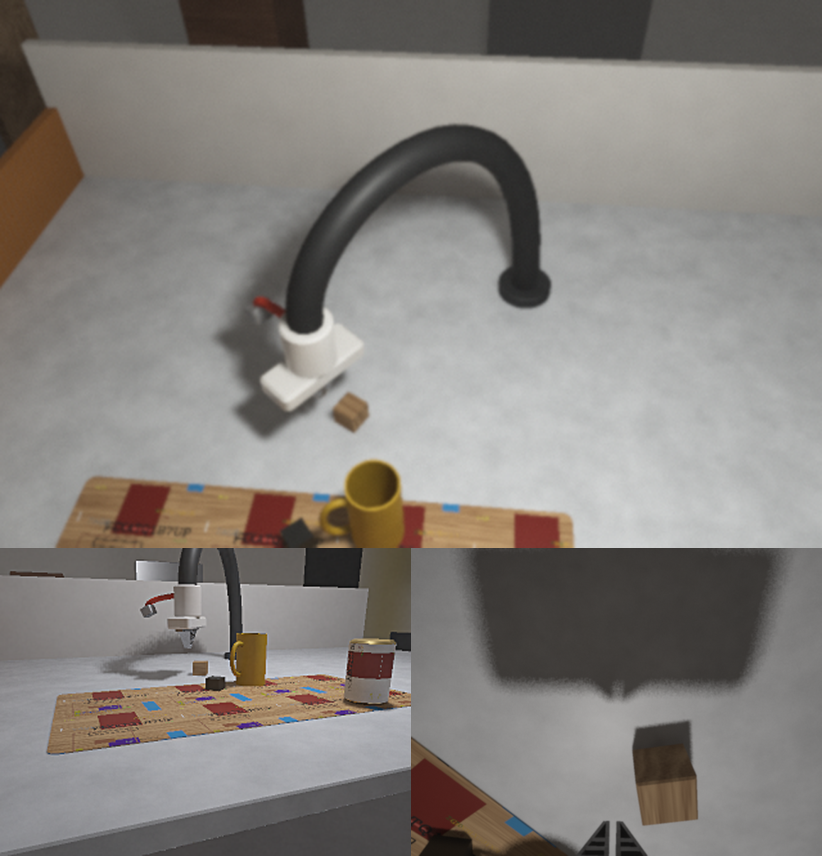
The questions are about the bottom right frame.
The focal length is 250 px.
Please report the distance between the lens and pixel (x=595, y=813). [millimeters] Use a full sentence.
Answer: The depth of pixel (x=595, y=813) is 212 mm.
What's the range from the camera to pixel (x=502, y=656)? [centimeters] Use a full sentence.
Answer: From where the picture was taken, pixel (x=502, y=656) is about 15.6 cm away.
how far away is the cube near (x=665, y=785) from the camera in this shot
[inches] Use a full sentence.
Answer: In this image, the depth of the cube near (x=665, y=785) is roughly 6.0 in.
